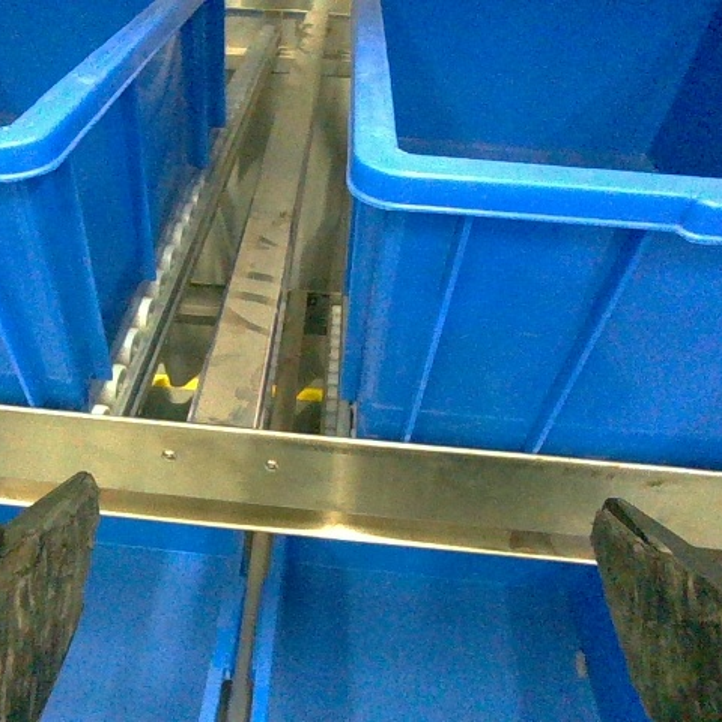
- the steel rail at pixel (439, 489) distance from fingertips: 220mm
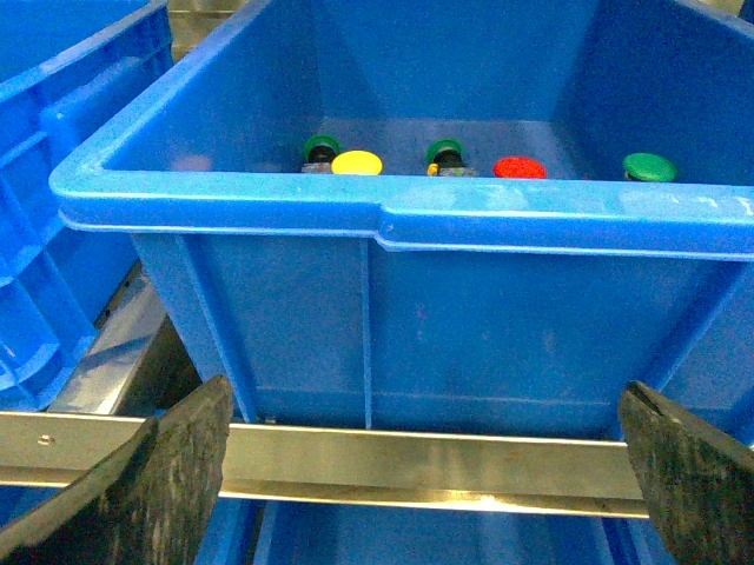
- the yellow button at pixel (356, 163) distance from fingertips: 352mm
